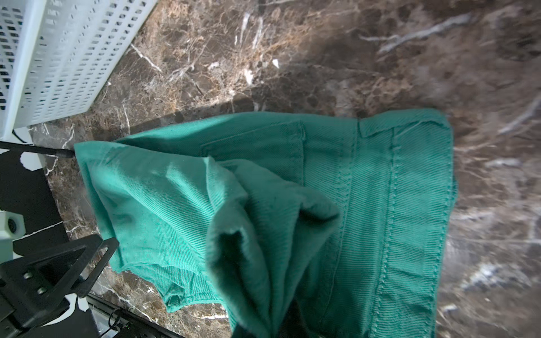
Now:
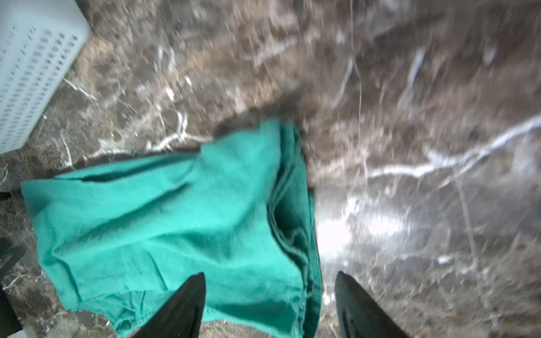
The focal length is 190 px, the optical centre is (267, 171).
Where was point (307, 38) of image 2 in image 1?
[491, 15]
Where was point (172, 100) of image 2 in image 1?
[250, 85]
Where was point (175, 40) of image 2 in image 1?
[267, 6]
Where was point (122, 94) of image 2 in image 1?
[190, 69]
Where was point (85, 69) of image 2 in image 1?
[153, 35]
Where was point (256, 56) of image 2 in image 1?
[386, 38]
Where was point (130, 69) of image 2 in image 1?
[204, 39]
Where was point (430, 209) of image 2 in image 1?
out of view
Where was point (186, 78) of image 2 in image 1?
[273, 58]
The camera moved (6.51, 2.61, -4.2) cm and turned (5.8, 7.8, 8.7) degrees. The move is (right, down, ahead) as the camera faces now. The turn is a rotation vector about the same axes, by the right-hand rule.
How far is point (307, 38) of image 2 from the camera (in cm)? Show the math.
In image 1: (491, 15)
Lens distortion: small, but non-square pixels can throw off triangulation
Estimated depth ≈ 18.1 cm
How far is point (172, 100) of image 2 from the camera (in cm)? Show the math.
In image 1: (250, 85)
Lens distortion: small
Without the rotation = (250, 85) rotated by (-5.8, -7.8, -8.7) degrees = (213, 111)
Disparity in x = 213 - 172 = 41 px
Pixels from centre = 213 - 267 = -54 px
Depth = (focal length * move right - pixels from centre * move ahead) / disparity = (190 * 6.51 - (-54) * (-4.2)) / 41 = (1236.9 - 226.8) / 41 = 1010.1 / 41 = 24.6 cm
